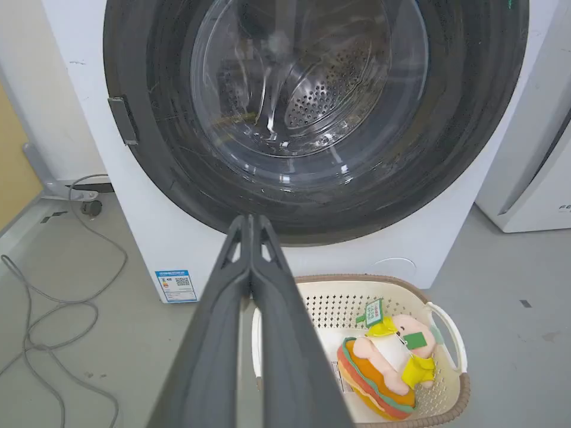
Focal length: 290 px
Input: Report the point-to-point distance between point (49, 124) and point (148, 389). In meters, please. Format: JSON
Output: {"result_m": 0.867}
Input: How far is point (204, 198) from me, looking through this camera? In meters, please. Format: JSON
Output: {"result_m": 0.432}
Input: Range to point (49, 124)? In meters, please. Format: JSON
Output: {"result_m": 0.849}
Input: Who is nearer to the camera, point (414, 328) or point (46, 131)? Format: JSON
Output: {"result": "point (414, 328)"}
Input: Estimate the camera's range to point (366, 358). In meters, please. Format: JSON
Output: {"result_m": 0.497}
